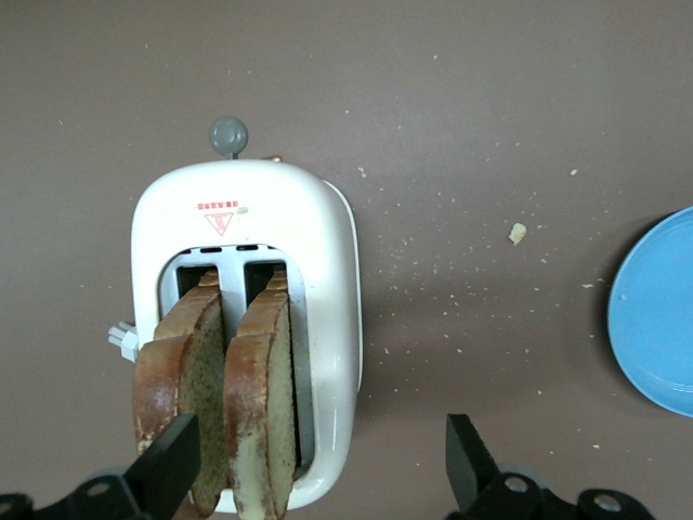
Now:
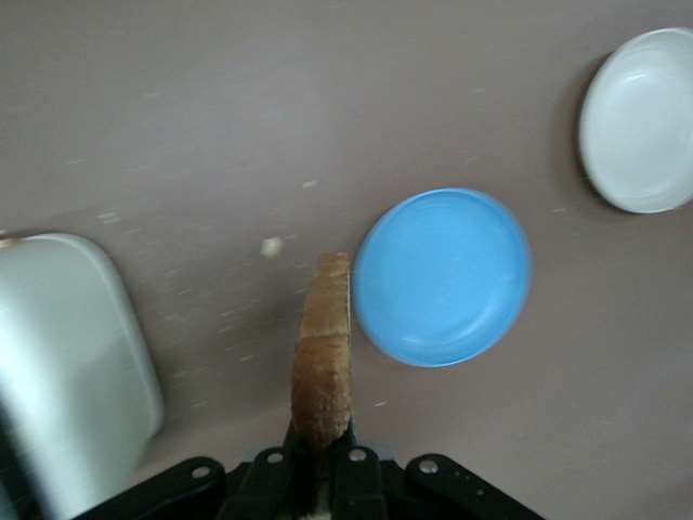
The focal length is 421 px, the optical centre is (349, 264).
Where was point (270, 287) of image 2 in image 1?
[505, 278]
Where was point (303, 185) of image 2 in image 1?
[568, 173]
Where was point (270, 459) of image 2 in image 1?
on the gripper
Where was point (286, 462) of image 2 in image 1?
on the gripper
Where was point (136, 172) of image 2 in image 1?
[402, 131]
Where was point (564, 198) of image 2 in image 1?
out of view
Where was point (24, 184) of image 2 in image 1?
[298, 126]
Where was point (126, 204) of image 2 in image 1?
[384, 161]
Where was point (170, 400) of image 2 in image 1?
[371, 376]
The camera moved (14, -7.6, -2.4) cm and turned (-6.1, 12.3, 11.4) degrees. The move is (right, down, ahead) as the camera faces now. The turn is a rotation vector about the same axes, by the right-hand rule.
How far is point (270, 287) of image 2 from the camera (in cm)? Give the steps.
In image 1: (505, 278)
Lens distortion: small
Corrected for the turn = (505, 278) rotated by (6.1, -12.3, -11.4) degrees = (405, 213)
Parallax in x = 405 - 270 = 135 px
Pixels from centre = 405 - 349 = 56 px
Depth = (focal length · move right - pixels from centre · move ahead) / parallax = (421 · 14 - 56 · (-2.4)) / 135 = (5894 - (-134.4)) / 135 = 6028.4 / 135 = 44.7 cm
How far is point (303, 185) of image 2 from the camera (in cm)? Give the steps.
In image 1: (568, 173)
Lens distortion: small
Corrected for the turn = (568, 173) rotated by (6.1, -12.3, -11.4) degrees = (444, 103)
Parallax in x = 444 - 303 = 141 px
Pixels from centre = 444 - 349 = 95 px
Depth = (focal length · move right - pixels from centre · move ahead) / parallax = (421 · 14 - 95 · (-2.4)) / 141 = (5894 - (-228)) / 141 = 6122 / 141 = 43.4 cm
